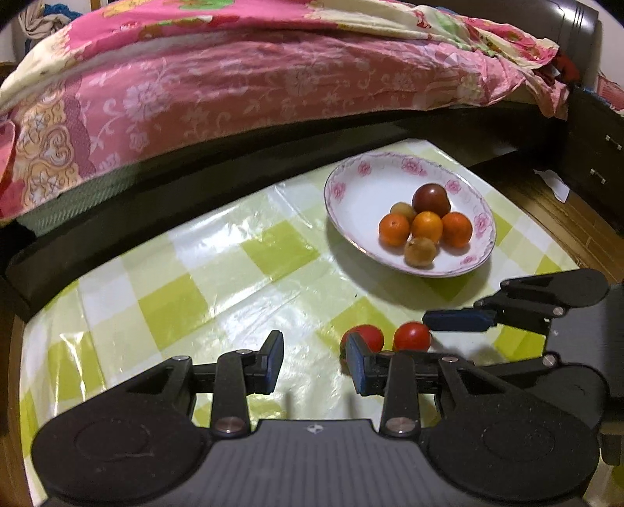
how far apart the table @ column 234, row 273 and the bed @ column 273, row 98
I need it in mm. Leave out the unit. 188
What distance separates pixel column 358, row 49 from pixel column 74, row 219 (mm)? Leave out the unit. 380
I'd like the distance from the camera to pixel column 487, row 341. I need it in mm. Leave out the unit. 220
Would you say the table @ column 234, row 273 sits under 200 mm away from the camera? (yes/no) no
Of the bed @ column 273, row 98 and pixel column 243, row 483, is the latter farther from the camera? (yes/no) no
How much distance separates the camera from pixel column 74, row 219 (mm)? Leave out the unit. 220
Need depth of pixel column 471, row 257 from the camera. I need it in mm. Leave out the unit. 250
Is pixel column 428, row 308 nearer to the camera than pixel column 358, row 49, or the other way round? pixel column 428, row 308
